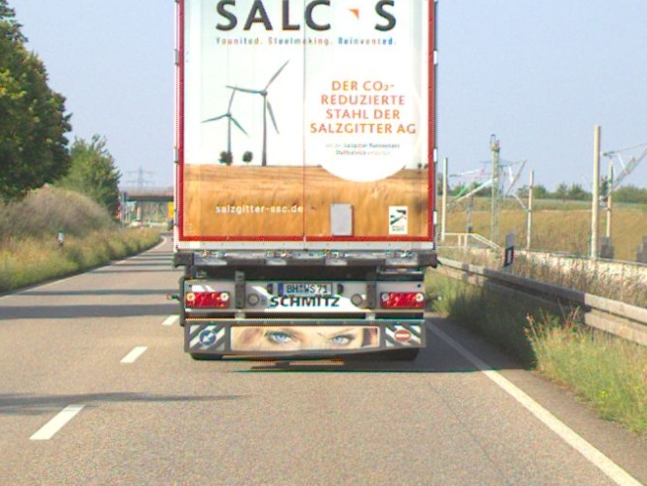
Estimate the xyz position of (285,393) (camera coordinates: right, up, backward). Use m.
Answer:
(-0.32, -1.27, -28.43)

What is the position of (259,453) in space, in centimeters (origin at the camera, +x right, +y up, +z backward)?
(-41, -134, -2158)

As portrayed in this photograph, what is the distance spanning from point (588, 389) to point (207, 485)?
35.3 ft

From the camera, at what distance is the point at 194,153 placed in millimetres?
31094

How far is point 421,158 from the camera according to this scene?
31.3 meters

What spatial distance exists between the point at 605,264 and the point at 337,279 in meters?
3.88

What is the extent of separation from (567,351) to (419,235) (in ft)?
6.98

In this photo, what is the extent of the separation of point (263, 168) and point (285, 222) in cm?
55

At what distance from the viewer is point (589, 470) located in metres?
20.3

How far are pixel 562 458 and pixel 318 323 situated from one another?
54.3 ft

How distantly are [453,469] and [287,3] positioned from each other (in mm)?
11642

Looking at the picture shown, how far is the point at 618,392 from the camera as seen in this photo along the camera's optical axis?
27203 mm

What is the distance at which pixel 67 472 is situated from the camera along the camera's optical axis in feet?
65.0

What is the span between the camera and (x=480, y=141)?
3124 cm

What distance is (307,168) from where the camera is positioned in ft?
102

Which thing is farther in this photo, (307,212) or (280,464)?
(307,212)

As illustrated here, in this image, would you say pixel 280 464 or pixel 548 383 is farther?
pixel 548 383

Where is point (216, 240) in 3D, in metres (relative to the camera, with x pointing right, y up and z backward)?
(-1.00, 0.02, -31.29)

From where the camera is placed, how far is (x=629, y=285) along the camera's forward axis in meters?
33.9

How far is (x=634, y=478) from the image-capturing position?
1967 centimetres
